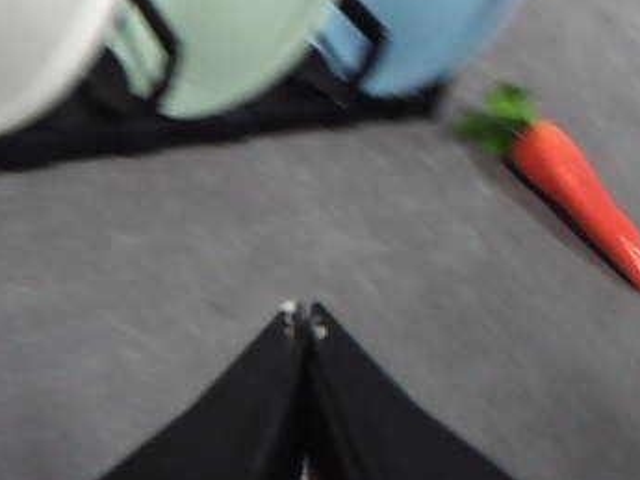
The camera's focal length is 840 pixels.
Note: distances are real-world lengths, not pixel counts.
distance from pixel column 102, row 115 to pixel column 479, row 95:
0.31 m
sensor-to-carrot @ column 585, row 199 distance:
0.57 m
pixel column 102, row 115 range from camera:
0.52 m
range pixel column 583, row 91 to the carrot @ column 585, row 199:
0.20 m
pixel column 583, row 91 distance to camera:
0.73 m
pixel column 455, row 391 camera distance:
0.45 m
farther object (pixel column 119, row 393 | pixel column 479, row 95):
Pixel column 479, row 95
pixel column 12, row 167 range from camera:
0.49 m
